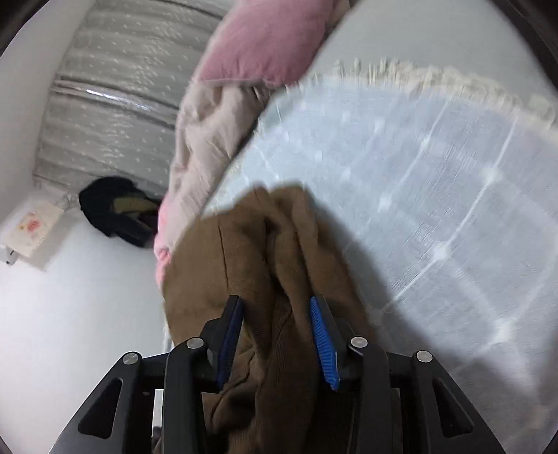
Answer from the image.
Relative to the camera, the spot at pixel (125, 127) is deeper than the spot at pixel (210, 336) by 156.0 centimeters.
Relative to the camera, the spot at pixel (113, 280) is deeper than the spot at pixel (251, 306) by 139.7 centimeters.
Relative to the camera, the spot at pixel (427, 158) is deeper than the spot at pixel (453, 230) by 3.5 centimeters.
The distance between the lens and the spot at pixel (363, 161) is 21.4 centimeters.
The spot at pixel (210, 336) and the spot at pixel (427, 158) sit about 18.8 centimeters from each other.
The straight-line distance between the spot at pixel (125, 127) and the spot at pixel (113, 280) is 144.7 centimeters.
